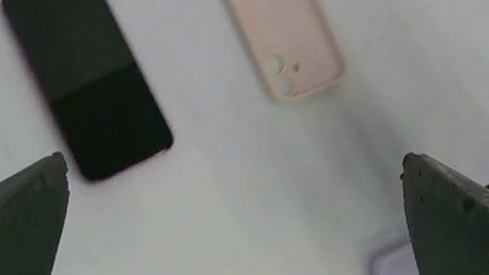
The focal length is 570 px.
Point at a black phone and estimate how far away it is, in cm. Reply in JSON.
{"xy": [111, 121], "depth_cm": 38.8}
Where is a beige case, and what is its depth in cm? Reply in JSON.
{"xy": [288, 34], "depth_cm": 46.4}
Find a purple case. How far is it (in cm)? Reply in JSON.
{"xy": [396, 274], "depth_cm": 44.3}
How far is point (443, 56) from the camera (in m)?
0.518
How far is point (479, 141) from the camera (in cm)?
50.9
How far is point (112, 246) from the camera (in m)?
0.373
